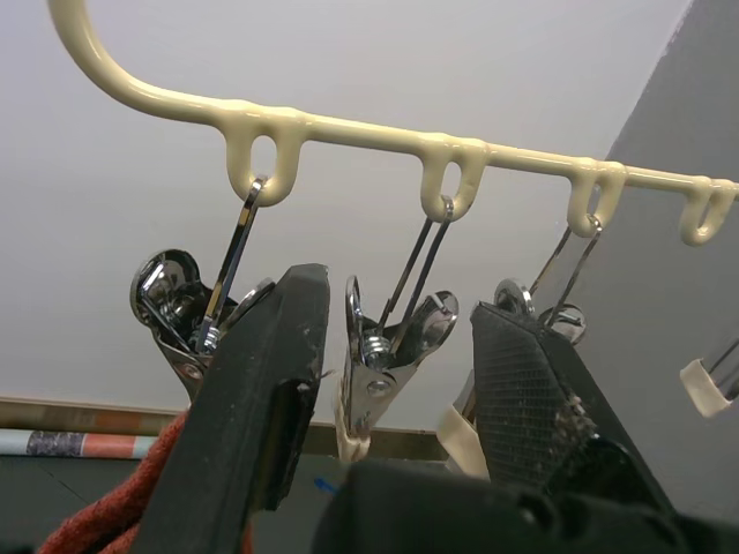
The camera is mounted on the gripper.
[request] how far away is point 646,492 from the camera in this shot
[reply] 5.9 centimeters
[request] how far away is point 303,57 from the camera in this shot
[reply] 55.5 centimeters
[request] how far away is point 471,16 from the camera in this shot
[reply] 56.5 centimeters
[request] how far away is point 229,60 from the camera in this shot
[reply] 53.7 centimeters
[request] how far away is point 437,197 from the camera in this shot
[reply] 16.0 centimeters
[request] how far away is point 271,372 from the camera in this shot
[reply] 6.3 centimeters
[request] From this vantage point, how far off is point 295,22?
[reply] 53.1 centimeters
[request] Quick check: how far is point 437,197 from point 646,492?
[reply] 11.6 centimeters
